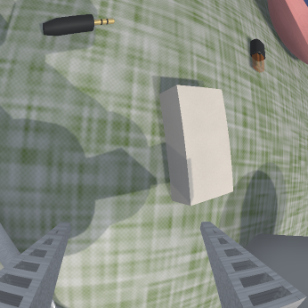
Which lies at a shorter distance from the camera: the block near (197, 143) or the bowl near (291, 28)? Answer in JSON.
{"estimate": "block"}
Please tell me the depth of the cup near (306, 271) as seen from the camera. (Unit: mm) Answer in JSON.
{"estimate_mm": 103}
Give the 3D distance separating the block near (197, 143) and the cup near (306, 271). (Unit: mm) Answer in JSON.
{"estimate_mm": 117}
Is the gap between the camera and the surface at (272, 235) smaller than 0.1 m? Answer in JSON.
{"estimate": false}
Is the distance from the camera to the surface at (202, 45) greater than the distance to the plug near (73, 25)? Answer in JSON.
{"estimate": true}
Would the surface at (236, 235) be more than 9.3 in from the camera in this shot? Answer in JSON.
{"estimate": false}
